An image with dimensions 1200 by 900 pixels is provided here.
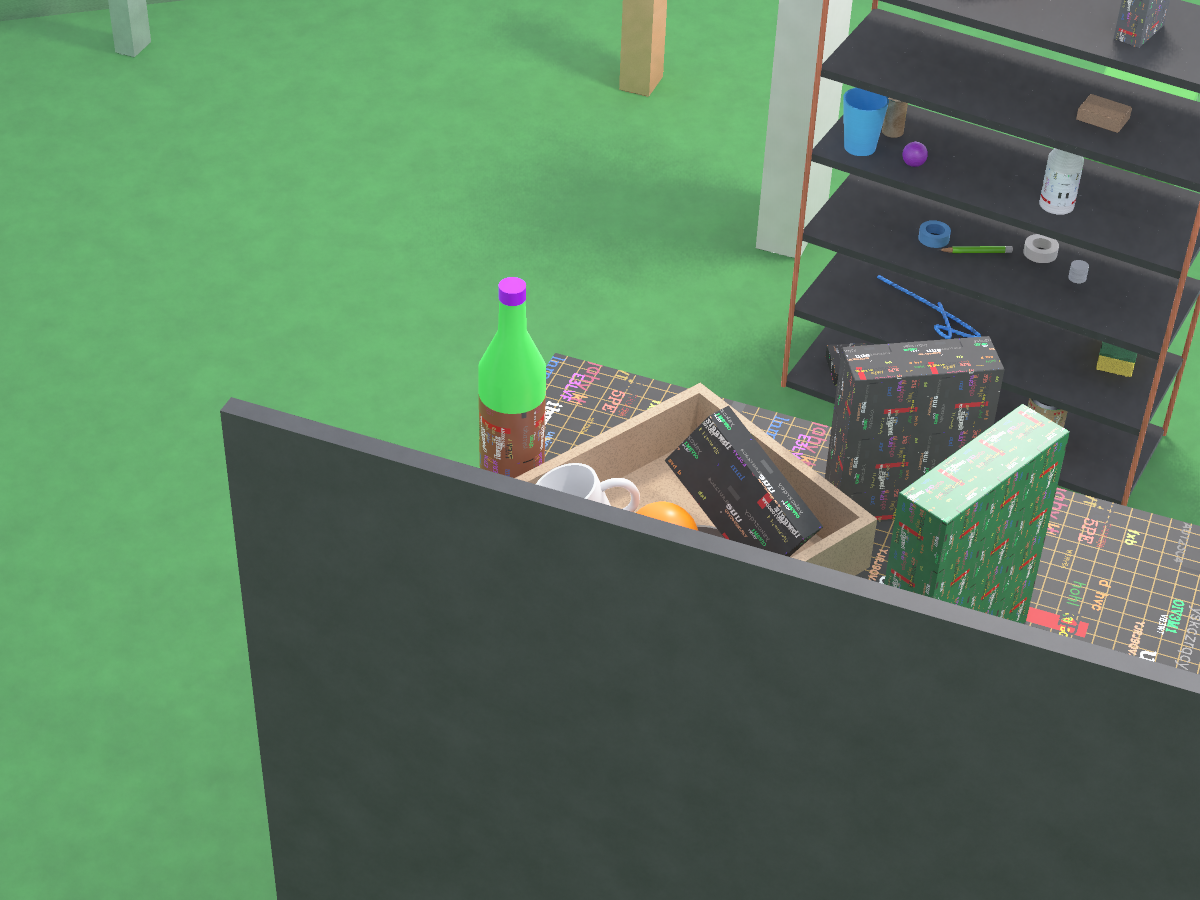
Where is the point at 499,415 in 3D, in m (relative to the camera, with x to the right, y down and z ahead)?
(-0.113, -0.039, 2.392)

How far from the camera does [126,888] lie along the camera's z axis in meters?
2.918

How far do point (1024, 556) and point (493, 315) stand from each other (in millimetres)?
1782

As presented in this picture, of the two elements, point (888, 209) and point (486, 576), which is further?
point (888, 209)

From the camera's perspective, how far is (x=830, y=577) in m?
1.717

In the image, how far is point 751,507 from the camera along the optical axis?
2.365 meters

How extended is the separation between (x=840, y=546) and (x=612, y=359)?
1.490m

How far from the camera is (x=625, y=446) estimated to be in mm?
2502

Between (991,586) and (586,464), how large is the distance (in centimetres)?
49.9

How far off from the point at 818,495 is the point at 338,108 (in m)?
2.250

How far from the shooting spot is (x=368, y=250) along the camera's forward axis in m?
4.034

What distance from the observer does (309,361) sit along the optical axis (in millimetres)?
3781

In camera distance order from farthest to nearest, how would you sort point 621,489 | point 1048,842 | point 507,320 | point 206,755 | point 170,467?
point 170,467 → point 206,755 → point 621,489 → point 507,320 → point 1048,842

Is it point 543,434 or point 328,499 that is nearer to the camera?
point 328,499

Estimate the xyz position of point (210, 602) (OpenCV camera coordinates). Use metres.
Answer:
(-0.608, 0.238, 3.329)

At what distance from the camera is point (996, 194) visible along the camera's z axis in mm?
3372

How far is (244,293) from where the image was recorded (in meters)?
3.923
